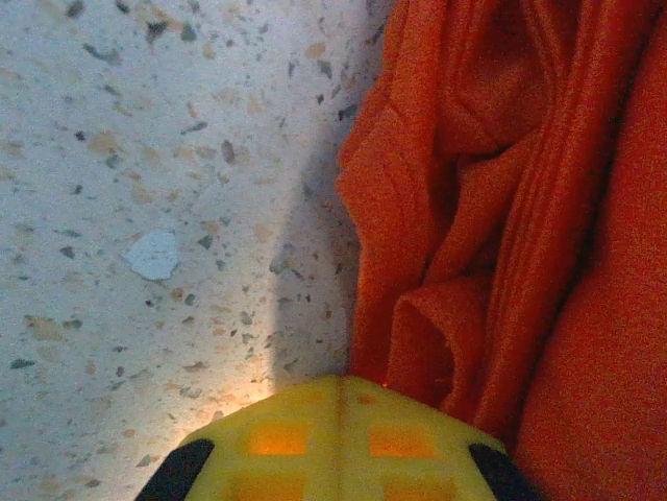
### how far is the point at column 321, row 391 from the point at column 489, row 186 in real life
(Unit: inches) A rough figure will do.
2 inches

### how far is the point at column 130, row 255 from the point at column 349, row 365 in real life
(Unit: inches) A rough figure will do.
2 inches

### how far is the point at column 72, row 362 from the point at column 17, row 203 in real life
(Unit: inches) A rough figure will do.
1 inch

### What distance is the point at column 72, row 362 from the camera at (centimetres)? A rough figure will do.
6 centimetres

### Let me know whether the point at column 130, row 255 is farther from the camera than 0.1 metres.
no

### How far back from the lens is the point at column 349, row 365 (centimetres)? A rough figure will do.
9 centimetres

